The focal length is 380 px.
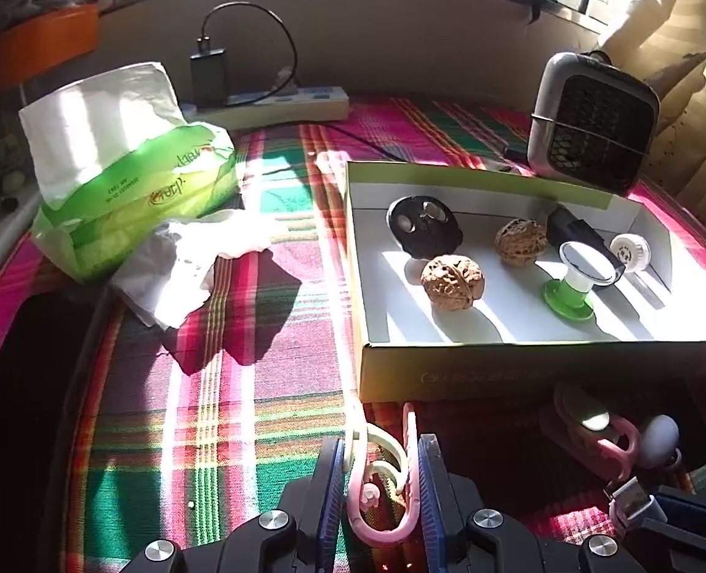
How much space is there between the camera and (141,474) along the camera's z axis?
0.12m

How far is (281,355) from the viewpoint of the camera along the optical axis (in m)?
0.16

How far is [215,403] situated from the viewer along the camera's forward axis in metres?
0.14

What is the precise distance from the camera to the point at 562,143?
0.28 meters

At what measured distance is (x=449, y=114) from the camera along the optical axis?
46.0 centimetres

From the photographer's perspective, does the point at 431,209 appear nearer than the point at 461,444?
No

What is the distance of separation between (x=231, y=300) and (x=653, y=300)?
0.27 m

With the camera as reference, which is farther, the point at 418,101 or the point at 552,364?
the point at 418,101

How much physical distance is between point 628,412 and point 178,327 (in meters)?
0.22

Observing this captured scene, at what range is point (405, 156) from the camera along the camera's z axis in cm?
32.2

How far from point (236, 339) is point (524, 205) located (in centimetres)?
20.7

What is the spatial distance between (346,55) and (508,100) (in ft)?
0.91

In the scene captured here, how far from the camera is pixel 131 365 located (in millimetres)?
154

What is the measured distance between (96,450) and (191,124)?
22.5cm

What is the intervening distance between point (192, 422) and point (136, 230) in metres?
0.12

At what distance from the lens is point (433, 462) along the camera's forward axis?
0.10 metres

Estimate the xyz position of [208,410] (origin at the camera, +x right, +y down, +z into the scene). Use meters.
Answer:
(-0.059, 0.048, 0.140)

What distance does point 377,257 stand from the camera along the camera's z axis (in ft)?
0.68

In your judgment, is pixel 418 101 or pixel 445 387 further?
pixel 418 101

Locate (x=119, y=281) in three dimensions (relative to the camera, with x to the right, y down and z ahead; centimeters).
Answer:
(-12.8, -0.8, 18.1)

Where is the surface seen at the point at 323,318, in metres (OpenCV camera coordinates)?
(-0.014, 0.015, 0.177)

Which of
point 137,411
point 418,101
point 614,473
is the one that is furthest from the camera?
point 418,101

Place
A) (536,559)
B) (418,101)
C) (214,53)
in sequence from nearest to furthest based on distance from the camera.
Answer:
(536,559)
(214,53)
(418,101)
